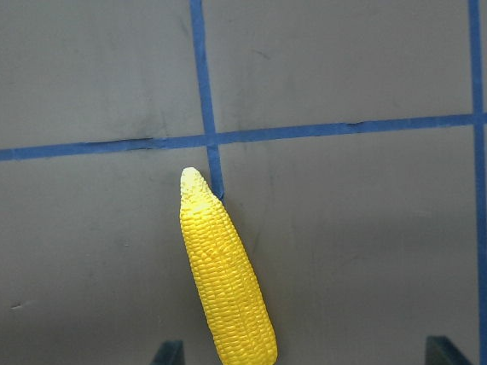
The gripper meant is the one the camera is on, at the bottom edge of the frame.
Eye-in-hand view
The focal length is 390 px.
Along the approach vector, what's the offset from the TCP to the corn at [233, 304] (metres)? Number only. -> 0.157
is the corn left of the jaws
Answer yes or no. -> Yes.
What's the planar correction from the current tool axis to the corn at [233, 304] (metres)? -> left by 0.043, down by 0.039
